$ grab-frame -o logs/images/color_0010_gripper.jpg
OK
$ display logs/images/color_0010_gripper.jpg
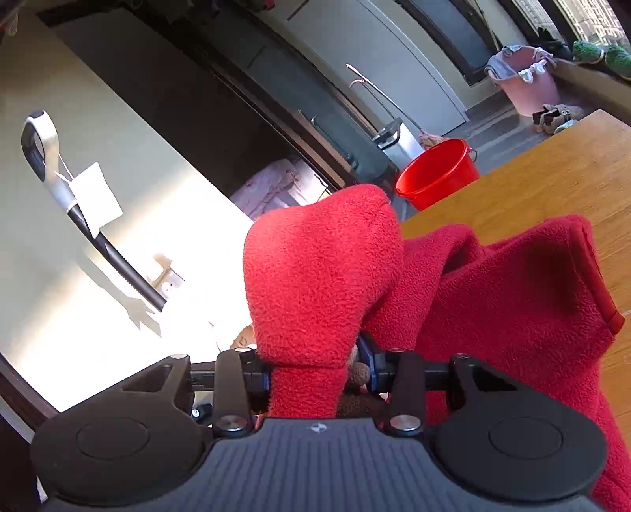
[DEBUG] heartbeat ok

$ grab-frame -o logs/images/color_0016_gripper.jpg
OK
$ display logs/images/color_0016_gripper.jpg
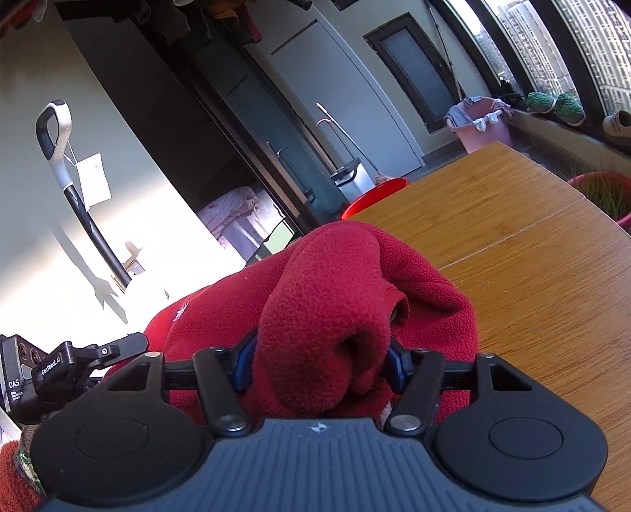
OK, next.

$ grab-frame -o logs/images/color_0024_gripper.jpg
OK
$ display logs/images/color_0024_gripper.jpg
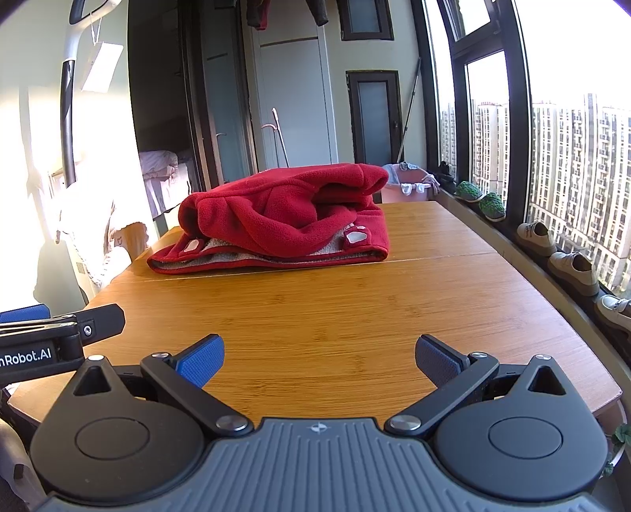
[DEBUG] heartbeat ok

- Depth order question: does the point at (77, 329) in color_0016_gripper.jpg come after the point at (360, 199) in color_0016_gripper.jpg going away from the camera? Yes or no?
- no
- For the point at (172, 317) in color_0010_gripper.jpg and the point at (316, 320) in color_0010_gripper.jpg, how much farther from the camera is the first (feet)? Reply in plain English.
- The depth gap between the point at (316, 320) in color_0010_gripper.jpg and the farther point at (172, 317) in color_0010_gripper.jpg is 1.2 feet.
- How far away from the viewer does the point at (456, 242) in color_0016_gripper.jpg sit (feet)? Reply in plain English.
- The point at (456, 242) in color_0016_gripper.jpg appears at a camera distance of 0.9 feet.
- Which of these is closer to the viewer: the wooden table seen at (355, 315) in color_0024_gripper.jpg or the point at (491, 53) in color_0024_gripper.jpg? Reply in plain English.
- For the wooden table seen at (355, 315) in color_0024_gripper.jpg versus the point at (491, 53) in color_0024_gripper.jpg, closer to the camera is the wooden table seen at (355, 315) in color_0024_gripper.jpg.
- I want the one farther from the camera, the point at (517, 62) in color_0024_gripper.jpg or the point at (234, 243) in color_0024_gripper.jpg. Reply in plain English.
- Of the pair the point at (517, 62) in color_0024_gripper.jpg and the point at (234, 243) in color_0024_gripper.jpg, the one farther out is the point at (517, 62) in color_0024_gripper.jpg.
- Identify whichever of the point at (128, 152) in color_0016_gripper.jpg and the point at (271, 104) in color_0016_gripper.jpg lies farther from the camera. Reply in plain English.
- Of the point at (128, 152) in color_0016_gripper.jpg and the point at (271, 104) in color_0016_gripper.jpg, the one with the larger depth is the point at (271, 104) in color_0016_gripper.jpg.
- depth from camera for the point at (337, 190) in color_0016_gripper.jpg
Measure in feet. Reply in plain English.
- The distance from the camera to the point at (337, 190) in color_0016_gripper.jpg is 7.8 feet.
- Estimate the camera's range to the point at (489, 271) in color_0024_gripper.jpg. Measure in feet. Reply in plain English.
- In camera coordinates, the point at (489, 271) in color_0024_gripper.jpg has a depth of 1.1 feet.
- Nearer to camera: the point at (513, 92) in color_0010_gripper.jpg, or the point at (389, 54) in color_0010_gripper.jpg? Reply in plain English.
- Between the point at (513, 92) in color_0010_gripper.jpg and the point at (389, 54) in color_0010_gripper.jpg, the one that comes first in depth is the point at (513, 92) in color_0010_gripper.jpg.
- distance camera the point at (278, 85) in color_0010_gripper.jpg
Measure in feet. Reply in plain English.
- Looking through the camera, the point at (278, 85) in color_0010_gripper.jpg is about 6.4 feet away.
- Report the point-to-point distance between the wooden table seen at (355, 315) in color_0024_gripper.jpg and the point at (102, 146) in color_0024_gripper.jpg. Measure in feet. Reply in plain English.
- The Euclidean distance from the wooden table seen at (355, 315) in color_0024_gripper.jpg to the point at (102, 146) in color_0024_gripper.jpg measures 2.9 feet.
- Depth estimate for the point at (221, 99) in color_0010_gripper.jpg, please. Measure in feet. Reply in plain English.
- Looking through the camera, the point at (221, 99) in color_0010_gripper.jpg is about 4.6 feet away.
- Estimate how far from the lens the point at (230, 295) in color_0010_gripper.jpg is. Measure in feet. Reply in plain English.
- From the lens, the point at (230, 295) in color_0010_gripper.jpg is about 2.6 feet away.
